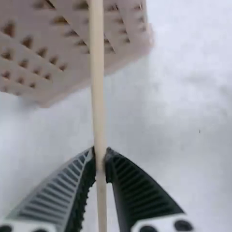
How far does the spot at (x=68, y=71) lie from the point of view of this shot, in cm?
18.3 cm

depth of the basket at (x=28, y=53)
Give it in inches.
5.3 in

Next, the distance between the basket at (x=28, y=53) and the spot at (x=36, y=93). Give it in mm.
67 mm

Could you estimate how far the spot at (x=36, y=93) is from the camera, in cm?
19.8 cm

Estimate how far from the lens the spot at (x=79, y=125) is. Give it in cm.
22.8 cm

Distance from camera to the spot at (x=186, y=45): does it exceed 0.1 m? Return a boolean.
true

